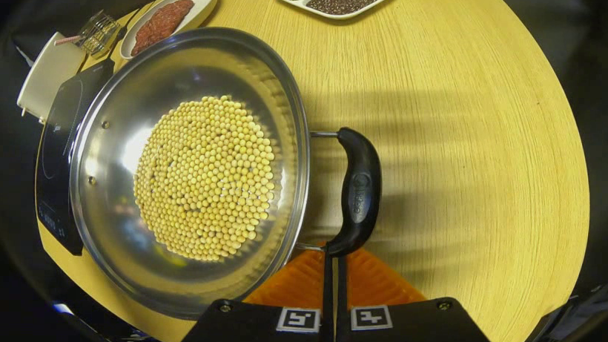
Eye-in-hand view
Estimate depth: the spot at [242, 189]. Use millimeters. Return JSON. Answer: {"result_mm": 198}
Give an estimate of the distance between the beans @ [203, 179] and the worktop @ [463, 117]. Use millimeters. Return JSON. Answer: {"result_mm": 247}
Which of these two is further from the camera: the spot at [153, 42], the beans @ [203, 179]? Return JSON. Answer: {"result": "spot at [153, 42]"}
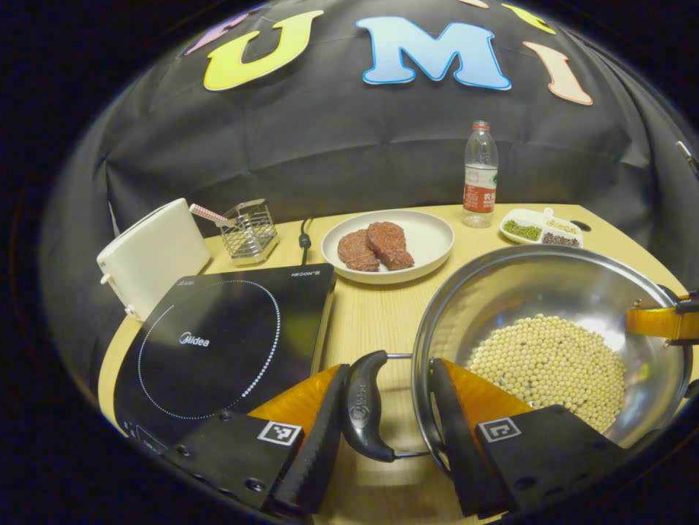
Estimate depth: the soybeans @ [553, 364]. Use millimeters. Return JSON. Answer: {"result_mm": 131}
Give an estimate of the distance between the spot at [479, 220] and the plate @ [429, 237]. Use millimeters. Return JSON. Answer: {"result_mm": 112}
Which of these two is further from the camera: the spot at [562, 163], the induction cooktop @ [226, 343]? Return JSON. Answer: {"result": "spot at [562, 163]"}
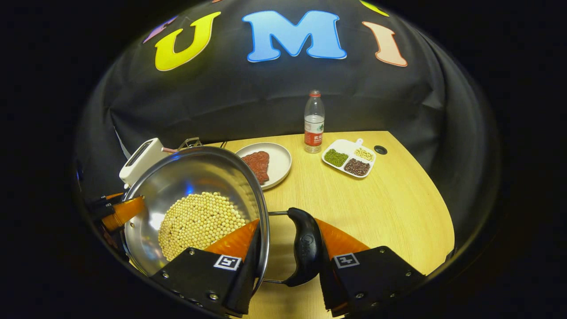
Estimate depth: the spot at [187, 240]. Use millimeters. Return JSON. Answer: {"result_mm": 141}
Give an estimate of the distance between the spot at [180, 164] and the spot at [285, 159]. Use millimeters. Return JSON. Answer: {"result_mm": 314}
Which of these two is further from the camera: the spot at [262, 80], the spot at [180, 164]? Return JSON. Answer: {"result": "spot at [262, 80]"}
